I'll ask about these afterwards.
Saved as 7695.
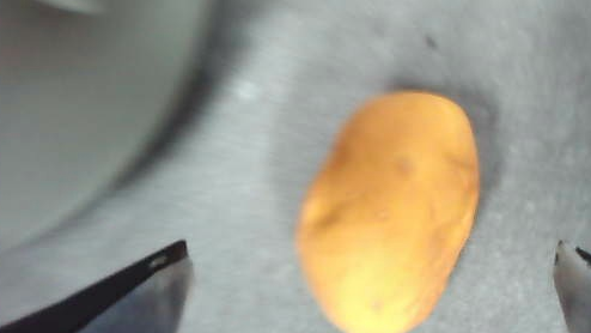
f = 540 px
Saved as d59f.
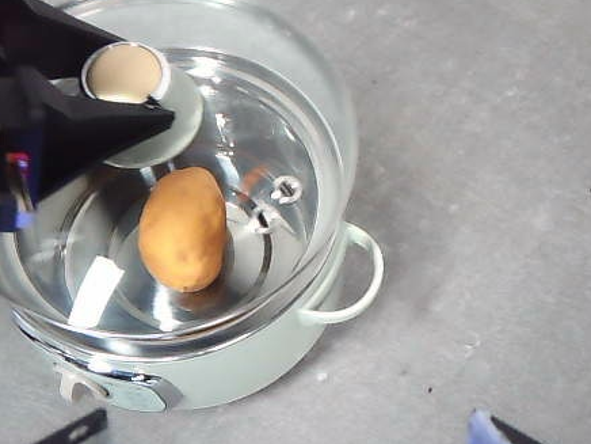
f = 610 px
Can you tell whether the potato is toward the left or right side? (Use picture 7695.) right
